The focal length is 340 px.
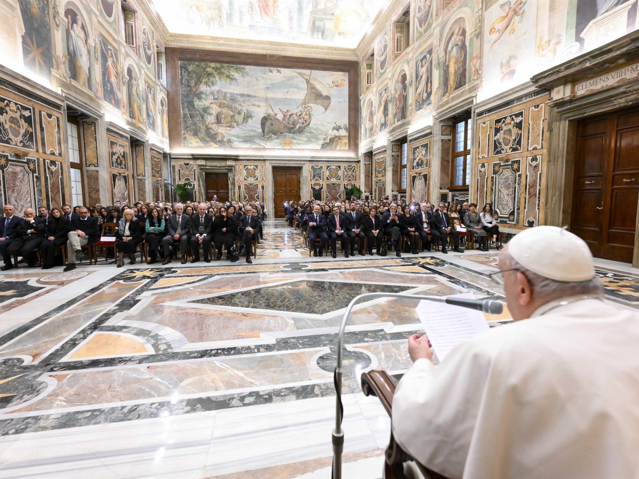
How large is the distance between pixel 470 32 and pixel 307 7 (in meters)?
12.6

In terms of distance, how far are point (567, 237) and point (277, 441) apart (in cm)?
183

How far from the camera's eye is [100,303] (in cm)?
465

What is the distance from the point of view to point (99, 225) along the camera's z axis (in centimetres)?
781

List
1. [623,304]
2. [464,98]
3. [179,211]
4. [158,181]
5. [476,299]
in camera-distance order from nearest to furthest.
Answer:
[476,299], [623,304], [179,211], [464,98], [158,181]

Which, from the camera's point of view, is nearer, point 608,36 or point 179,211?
point 608,36

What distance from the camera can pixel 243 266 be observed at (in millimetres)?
7258

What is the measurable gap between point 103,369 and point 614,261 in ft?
28.5

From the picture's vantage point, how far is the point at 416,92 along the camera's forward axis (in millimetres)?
14063

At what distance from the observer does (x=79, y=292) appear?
16.9 ft

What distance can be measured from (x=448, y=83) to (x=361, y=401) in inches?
478

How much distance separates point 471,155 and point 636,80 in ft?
15.4

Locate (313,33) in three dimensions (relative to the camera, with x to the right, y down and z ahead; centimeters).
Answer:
(-35, -1233, 2031)

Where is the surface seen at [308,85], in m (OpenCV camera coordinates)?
(-0.67, -9.48, 20.82)

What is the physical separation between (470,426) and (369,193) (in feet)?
65.4

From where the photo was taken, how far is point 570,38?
7.02m

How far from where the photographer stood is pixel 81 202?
10758mm

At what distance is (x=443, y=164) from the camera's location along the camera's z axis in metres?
12.5

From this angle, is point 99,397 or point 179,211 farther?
point 179,211

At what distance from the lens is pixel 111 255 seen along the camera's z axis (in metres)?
8.42

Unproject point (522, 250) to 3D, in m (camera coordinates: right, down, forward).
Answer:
(0.58, 0.03, 0.96)

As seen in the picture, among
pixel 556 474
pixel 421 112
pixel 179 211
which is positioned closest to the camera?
pixel 556 474
